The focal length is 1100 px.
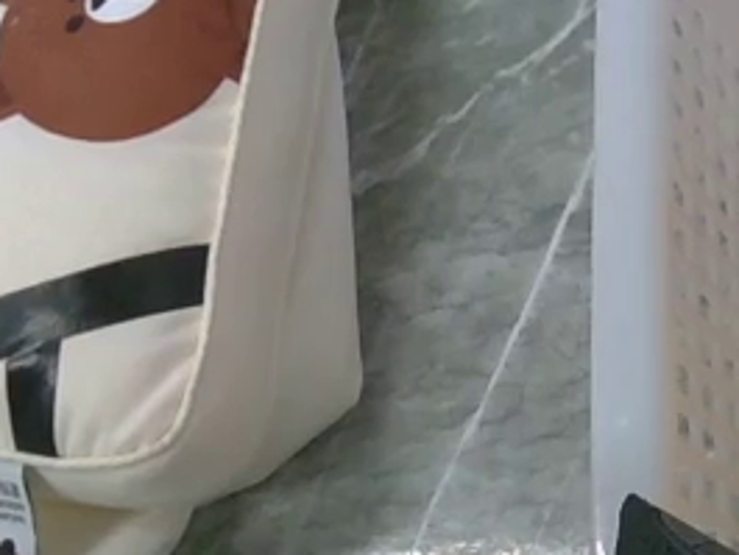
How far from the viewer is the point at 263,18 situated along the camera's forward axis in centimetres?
33.1

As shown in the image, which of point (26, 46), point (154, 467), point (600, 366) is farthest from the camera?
point (26, 46)

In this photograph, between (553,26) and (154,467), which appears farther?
(553,26)

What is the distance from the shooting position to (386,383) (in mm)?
352

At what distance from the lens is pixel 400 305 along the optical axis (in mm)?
361

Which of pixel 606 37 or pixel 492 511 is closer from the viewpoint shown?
pixel 606 37

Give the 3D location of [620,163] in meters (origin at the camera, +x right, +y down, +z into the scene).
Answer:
(0.052, -0.023, 0.231)

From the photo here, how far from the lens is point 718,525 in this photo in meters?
0.220

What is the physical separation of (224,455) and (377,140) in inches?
5.46

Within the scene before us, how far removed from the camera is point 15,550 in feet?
0.986

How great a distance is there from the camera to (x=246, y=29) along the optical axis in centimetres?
32.9

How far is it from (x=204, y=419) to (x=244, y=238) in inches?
2.11

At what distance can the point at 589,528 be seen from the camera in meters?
0.309

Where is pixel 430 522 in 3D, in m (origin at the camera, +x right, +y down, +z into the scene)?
(0.019, 0.074, 0.328)

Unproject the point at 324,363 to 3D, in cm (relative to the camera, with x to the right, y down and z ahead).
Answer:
(-1.4, 2.7, 33.6)

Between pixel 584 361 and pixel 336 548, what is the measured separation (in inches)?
3.75

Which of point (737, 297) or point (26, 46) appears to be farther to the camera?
point (26, 46)

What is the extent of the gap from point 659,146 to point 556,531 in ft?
0.419

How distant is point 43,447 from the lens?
0.960 feet

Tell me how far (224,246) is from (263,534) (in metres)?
0.102

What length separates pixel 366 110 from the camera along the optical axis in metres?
0.397

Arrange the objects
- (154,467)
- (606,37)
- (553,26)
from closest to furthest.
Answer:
(606,37)
(154,467)
(553,26)

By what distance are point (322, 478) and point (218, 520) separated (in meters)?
0.039
